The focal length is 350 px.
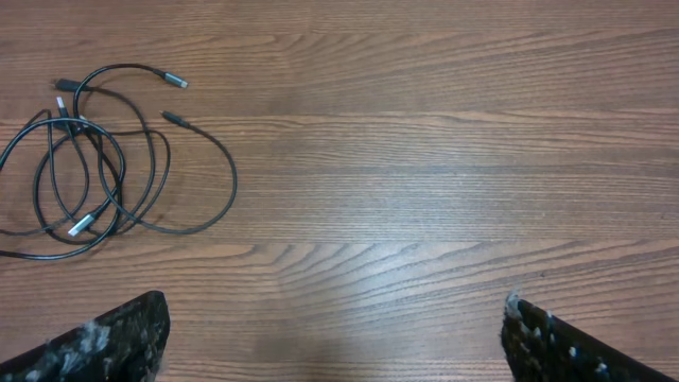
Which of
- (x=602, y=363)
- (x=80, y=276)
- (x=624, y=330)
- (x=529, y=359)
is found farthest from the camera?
(x=80, y=276)

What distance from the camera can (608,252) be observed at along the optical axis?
0.38m

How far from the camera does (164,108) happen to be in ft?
1.44

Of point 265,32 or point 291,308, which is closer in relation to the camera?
point 291,308

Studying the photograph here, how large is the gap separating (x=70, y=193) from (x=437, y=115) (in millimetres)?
456

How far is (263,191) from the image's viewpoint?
406mm

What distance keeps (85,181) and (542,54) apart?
0.60m

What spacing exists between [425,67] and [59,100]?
1.516 ft

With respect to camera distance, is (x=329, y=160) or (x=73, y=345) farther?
(x=329, y=160)

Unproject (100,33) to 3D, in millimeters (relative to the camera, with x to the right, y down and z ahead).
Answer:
(-334, -220, 474)

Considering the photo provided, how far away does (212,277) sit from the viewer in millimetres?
379

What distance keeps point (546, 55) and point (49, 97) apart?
657mm

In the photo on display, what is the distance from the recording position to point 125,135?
16.90 inches

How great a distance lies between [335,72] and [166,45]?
0.24 m

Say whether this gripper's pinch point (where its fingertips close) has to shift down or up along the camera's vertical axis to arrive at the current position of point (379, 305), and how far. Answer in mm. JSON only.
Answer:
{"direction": "down", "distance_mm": 88}

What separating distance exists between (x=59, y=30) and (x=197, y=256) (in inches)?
15.29

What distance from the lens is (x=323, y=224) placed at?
394mm

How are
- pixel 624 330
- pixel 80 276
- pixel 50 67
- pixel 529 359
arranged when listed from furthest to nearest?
pixel 50 67 > pixel 80 276 > pixel 624 330 > pixel 529 359

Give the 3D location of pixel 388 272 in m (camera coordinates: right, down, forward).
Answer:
(0.053, 0.088, 0.378)

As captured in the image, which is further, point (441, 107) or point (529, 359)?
point (441, 107)

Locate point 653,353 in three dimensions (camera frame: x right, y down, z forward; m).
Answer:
(0.320, 0.167, 0.351)

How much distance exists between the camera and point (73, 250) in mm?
391

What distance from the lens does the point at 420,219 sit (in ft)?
1.29

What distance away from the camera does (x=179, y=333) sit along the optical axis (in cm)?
36.4

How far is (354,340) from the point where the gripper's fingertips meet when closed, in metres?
0.29

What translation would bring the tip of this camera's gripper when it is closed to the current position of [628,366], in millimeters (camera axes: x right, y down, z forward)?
(52, -3, -35)

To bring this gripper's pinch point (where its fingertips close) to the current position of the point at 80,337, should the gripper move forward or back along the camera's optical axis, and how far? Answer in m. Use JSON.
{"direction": "back", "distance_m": 0.029}
